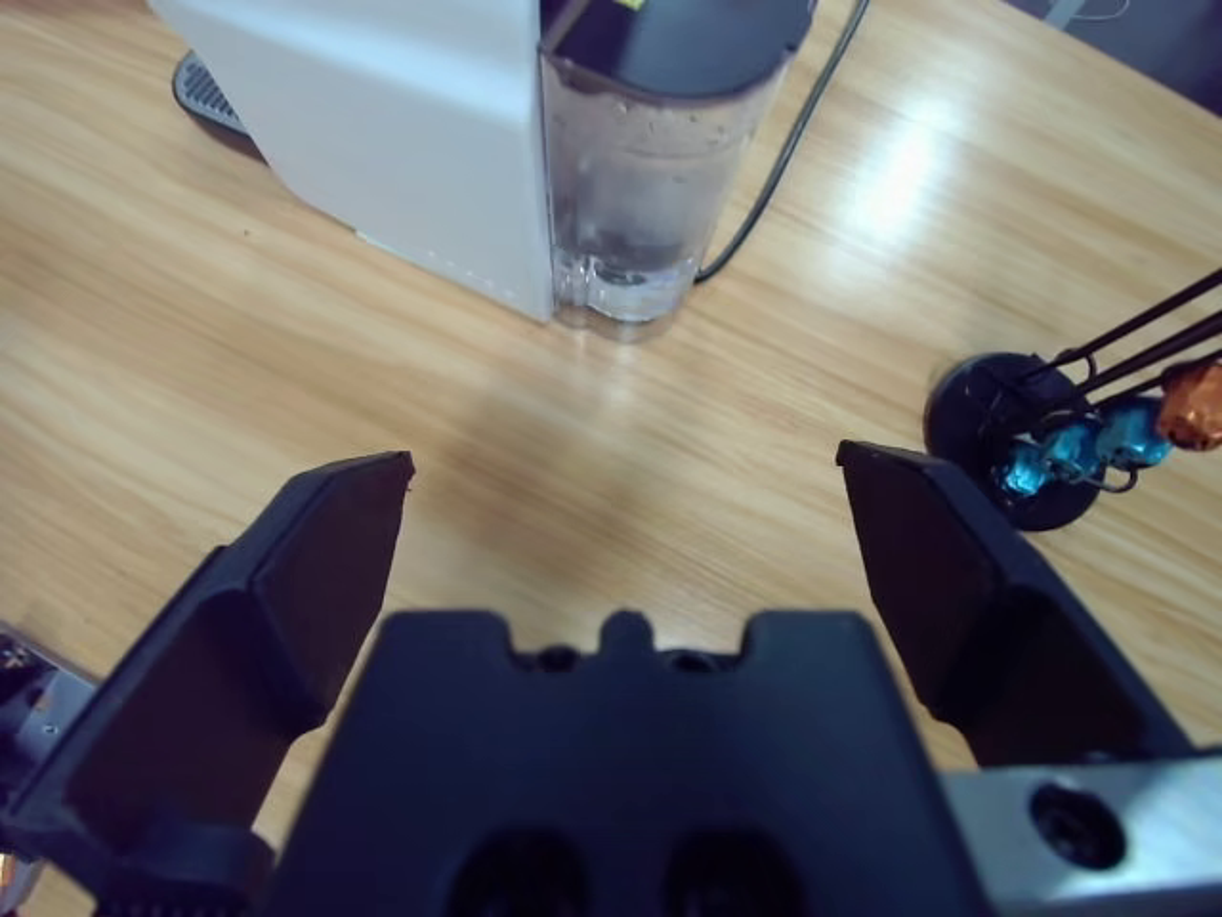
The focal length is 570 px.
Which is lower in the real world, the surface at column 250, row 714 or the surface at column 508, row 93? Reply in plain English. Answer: The surface at column 508, row 93 is lower.
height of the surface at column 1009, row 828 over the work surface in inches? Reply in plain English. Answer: Its height is 10.3 inches.
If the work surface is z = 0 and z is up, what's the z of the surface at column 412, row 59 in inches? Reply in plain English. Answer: It's 5.7 inches up.
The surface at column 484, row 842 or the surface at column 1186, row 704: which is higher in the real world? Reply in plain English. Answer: The surface at column 484, row 842 is higher.
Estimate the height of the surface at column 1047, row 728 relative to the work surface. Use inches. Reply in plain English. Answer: It's 9.4 inches up.
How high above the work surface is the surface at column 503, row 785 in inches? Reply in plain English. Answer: It's 10.1 inches up.
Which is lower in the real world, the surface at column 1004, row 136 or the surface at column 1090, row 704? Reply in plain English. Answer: It's the surface at column 1004, row 136.
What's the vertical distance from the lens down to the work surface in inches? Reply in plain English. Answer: The camera is at 12.1 inches.
